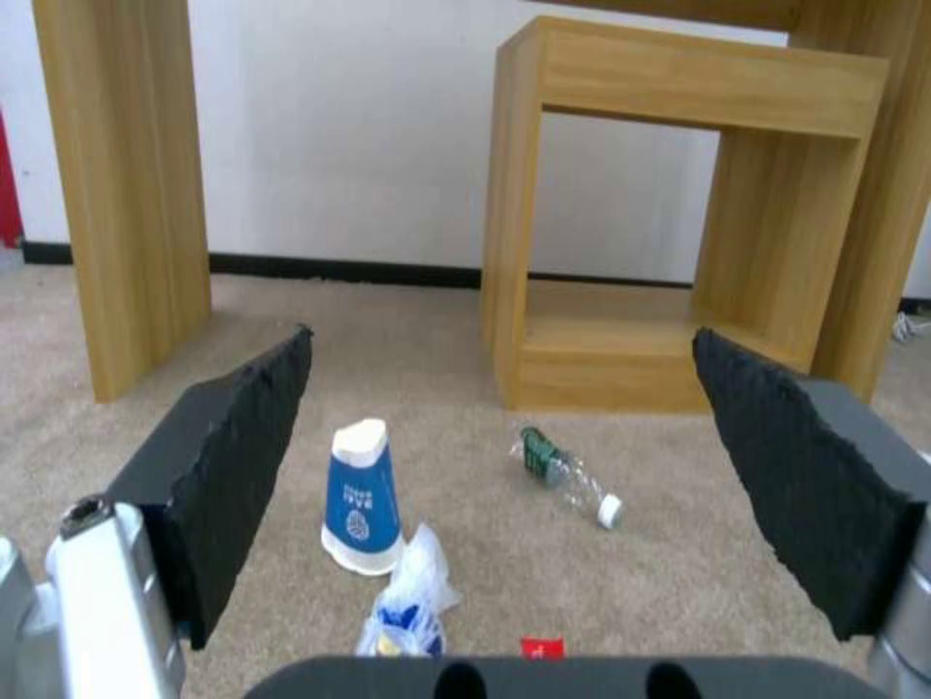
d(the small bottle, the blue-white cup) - 287 mm.
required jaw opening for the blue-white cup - 81 mm.
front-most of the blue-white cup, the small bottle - The blue-white cup.
